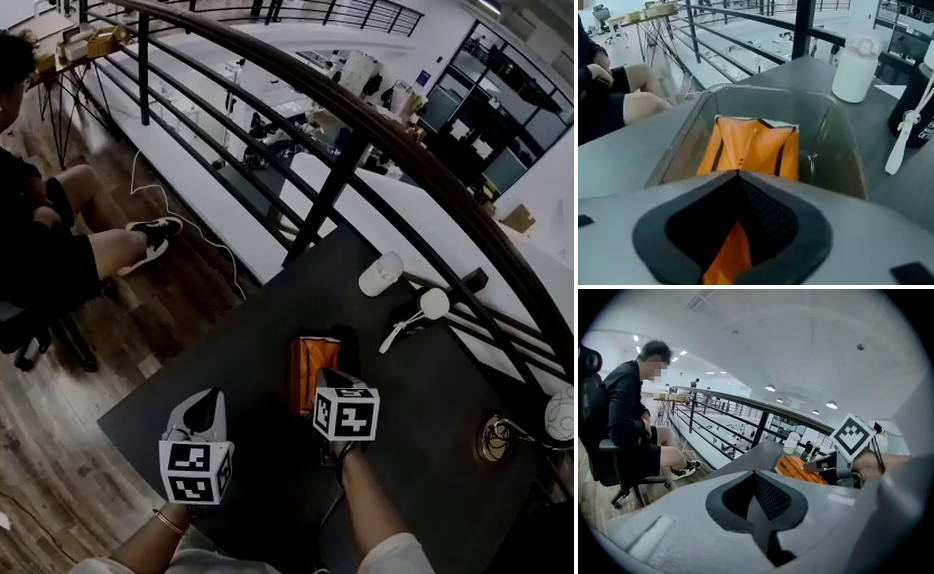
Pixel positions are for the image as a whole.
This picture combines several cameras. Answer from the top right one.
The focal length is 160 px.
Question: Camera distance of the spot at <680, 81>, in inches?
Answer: approx. 64.0 in

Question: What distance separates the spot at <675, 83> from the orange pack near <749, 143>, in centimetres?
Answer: approx. 182.1 cm

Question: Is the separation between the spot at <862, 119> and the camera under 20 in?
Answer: yep

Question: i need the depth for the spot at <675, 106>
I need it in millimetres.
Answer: approx. 275 mm

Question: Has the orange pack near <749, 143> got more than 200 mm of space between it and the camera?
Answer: nope

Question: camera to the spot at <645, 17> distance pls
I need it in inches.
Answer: approx. 42.3 in

